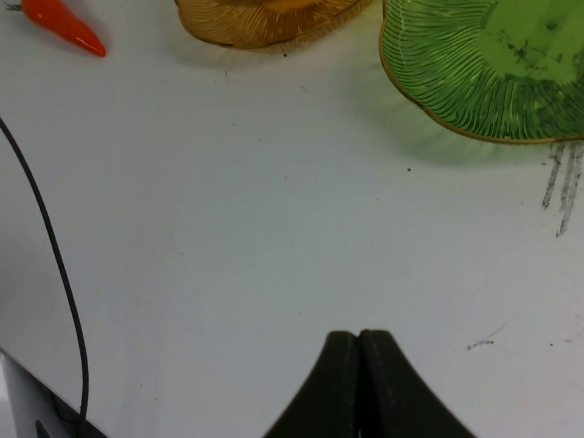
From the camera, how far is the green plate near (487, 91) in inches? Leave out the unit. 16.0
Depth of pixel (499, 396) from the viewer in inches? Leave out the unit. 13.1
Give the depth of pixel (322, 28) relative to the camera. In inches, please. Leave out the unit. 19.8
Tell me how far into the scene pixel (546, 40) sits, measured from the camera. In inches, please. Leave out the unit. 15.9
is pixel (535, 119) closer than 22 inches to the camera yes
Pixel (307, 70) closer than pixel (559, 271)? no
